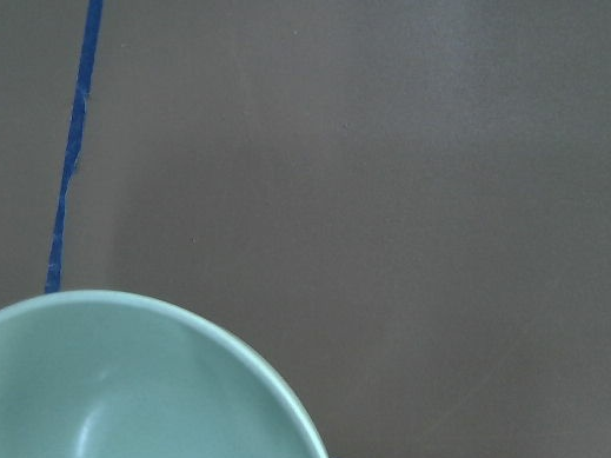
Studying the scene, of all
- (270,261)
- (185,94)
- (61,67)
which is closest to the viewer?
(270,261)

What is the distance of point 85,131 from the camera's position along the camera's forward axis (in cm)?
30.9

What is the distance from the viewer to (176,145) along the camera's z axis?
29.5 cm

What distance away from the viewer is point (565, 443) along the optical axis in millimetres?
238

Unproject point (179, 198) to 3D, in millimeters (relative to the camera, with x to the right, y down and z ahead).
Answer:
(-68, -16, 291)

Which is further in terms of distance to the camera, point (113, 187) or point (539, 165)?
point (113, 187)

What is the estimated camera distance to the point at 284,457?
190 mm

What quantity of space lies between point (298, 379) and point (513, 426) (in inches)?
3.93

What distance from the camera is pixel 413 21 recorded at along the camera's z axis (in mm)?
273

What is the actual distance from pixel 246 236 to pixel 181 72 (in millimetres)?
99

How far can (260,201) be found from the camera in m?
0.281

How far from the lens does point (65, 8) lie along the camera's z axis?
32.1cm

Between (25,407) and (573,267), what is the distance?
22.9cm

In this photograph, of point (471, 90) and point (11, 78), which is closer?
point (471, 90)

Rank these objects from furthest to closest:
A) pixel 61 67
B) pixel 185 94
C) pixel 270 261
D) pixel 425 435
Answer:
pixel 61 67 → pixel 185 94 → pixel 270 261 → pixel 425 435

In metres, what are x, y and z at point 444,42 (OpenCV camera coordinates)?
(0.068, -0.091, 0.269)

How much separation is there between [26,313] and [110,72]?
0.587 feet

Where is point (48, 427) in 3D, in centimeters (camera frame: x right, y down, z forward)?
(-9.0, 7.0, 18.8)

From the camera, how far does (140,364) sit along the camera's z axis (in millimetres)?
190

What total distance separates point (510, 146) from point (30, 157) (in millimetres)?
263

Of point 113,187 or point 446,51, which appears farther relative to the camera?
point 113,187

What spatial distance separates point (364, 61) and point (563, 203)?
117mm

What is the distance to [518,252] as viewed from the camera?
0.251 metres
